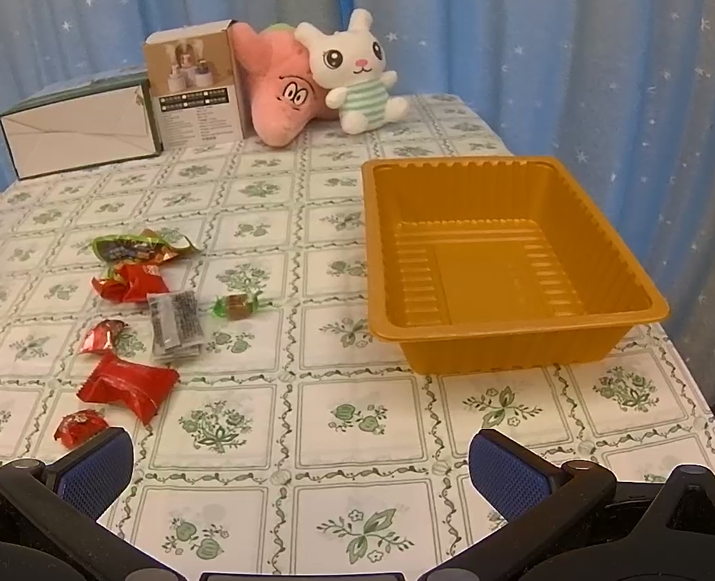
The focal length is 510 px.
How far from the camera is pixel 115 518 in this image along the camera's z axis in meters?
0.281

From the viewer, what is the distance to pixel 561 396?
0.350 m

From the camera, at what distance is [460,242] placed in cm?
51.5

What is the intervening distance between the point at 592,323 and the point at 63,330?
1.472 feet

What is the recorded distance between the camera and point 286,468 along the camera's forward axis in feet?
1.033

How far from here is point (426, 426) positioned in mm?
338

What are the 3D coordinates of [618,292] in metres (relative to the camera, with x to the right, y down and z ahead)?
(0.208, 0.000, 0.373)

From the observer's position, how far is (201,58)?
69.1 cm

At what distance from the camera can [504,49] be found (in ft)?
2.942

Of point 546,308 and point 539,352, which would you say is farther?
point 546,308

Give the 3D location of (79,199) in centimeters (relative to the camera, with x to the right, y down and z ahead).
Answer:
(-39.0, -13.3, 64.7)

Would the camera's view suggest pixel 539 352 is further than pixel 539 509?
Yes

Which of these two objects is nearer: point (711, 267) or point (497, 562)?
point (497, 562)

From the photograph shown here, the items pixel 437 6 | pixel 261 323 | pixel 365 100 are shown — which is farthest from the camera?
pixel 437 6

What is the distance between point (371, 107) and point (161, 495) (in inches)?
24.17

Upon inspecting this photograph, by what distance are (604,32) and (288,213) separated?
721 mm

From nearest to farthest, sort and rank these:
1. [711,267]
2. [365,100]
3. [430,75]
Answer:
[365,100]
[430,75]
[711,267]

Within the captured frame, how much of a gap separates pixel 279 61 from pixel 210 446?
1.990 feet

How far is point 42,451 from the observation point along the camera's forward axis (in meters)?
0.321

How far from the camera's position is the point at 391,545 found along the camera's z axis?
270 mm

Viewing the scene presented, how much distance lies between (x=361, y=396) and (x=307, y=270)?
0.543 ft

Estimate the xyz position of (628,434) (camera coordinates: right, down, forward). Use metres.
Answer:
(0.193, 0.097, 0.317)

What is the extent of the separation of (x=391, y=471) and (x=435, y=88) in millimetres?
805
